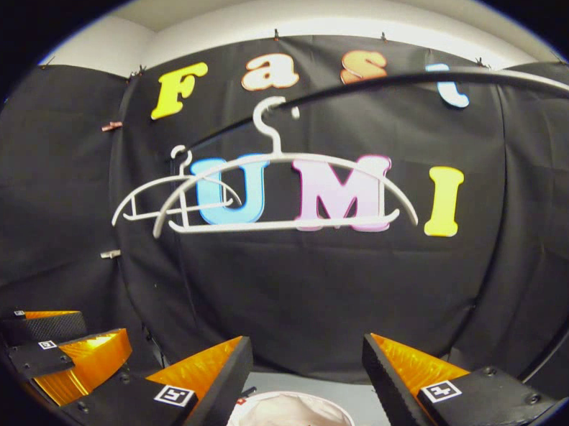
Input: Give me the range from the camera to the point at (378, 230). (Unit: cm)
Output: 84.3 centimeters or so.
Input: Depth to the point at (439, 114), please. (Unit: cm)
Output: 76.8 centimeters, roughly.
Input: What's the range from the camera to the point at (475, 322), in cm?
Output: Maybe 77.0 centimeters.
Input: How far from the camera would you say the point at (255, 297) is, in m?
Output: It's about 0.946 meters away.
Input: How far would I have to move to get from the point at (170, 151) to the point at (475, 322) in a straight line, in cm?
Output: It comes to 178.8 centimeters.
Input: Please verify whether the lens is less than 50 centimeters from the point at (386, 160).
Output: No
